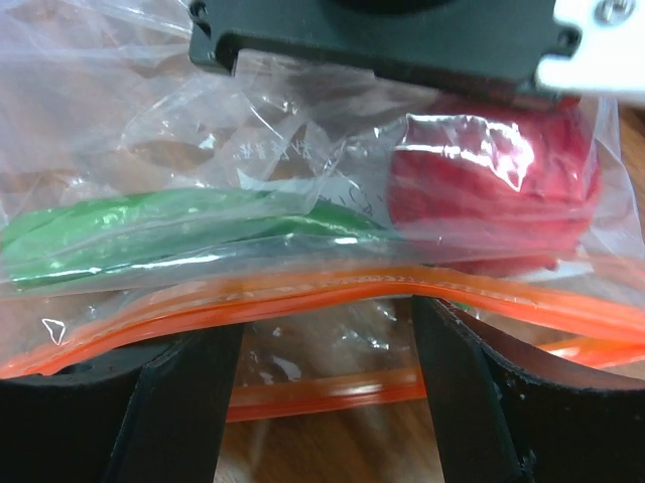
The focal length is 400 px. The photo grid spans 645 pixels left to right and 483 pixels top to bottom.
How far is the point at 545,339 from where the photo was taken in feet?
0.50

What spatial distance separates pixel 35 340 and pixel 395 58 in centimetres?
15.9

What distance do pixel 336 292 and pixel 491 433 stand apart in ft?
0.19

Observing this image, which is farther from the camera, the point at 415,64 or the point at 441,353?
the point at 441,353

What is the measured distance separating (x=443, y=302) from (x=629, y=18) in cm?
8.2

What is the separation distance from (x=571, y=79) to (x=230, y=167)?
123 millimetres

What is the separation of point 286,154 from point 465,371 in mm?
108

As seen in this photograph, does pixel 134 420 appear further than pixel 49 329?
No

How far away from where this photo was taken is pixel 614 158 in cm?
16.4

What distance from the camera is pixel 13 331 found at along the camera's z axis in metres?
0.15

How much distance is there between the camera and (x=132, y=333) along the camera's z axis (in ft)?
0.34

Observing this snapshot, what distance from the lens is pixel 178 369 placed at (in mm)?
87

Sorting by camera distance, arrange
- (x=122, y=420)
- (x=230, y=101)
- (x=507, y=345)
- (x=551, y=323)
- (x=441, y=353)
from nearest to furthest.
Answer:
(x=122, y=420)
(x=507, y=345)
(x=441, y=353)
(x=551, y=323)
(x=230, y=101)

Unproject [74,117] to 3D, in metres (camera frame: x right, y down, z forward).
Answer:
(-0.112, -0.057, 0.171)

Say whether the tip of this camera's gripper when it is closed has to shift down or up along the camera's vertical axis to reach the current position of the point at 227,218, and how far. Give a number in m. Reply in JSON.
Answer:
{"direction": "up", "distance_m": 0.028}

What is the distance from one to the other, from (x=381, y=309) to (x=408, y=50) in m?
0.10

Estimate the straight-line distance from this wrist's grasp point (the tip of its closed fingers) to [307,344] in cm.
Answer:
2.1

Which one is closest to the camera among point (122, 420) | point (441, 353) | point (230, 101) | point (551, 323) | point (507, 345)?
point (122, 420)

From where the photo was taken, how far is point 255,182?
0.16 metres

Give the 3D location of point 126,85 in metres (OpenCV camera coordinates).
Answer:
(-0.090, -0.072, 0.173)

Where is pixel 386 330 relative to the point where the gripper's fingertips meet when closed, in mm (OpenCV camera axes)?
(23, 14, 4)

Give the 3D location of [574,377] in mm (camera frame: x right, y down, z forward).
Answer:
(40, 21, 65)

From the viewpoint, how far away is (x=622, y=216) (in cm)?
15.8

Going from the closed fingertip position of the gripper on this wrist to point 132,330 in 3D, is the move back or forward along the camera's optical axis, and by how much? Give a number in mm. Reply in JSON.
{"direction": "back", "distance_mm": 45}

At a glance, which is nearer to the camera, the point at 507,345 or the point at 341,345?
the point at 507,345

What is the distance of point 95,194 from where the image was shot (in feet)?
0.54

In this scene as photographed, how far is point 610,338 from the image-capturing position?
0.14m
